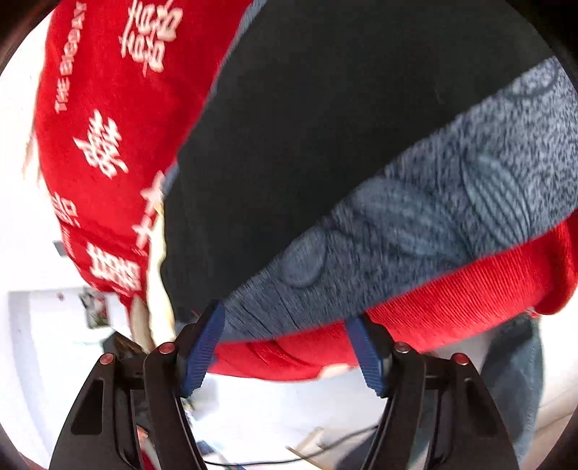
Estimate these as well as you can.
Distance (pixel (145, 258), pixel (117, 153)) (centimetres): 57.0
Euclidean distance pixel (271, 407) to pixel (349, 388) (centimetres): 53.6
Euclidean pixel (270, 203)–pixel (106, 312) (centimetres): 358.2
